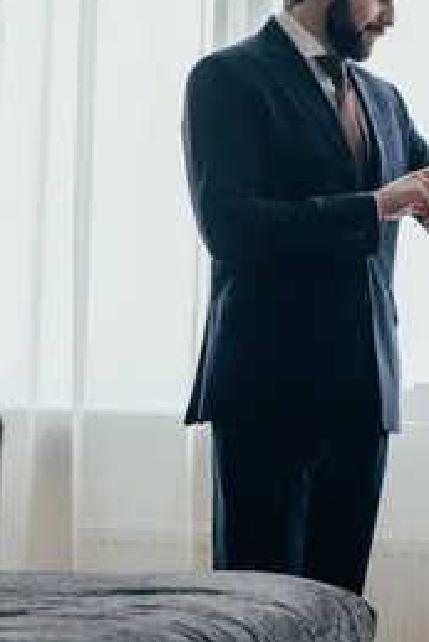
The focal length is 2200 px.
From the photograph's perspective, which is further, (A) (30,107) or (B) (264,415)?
(A) (30,107)

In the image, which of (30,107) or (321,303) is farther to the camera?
(30,107)

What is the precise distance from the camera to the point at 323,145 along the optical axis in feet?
11.0

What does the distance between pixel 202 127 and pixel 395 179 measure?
337 mm

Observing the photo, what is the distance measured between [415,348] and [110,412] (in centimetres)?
55

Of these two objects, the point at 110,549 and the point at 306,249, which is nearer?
the point at 306,249

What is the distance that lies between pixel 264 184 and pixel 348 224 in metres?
0.21

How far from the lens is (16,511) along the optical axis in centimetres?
390

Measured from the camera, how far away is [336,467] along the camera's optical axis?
131 inches

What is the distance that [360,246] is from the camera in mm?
3208

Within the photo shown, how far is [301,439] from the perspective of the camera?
3292 millimetres

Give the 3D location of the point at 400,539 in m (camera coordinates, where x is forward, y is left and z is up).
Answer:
(3.75, -0.32, -0.37)

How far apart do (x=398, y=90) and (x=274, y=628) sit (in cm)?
135

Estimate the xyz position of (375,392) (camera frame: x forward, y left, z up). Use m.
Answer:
(3.29, -0.24, -0.11)

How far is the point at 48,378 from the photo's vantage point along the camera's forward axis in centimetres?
395

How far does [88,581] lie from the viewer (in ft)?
9.38

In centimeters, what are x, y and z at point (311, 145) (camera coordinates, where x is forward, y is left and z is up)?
(334, -15, 27)

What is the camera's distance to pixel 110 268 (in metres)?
3.89

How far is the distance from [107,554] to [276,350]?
2.43ft

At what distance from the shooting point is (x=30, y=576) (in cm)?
292

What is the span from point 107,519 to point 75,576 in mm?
950
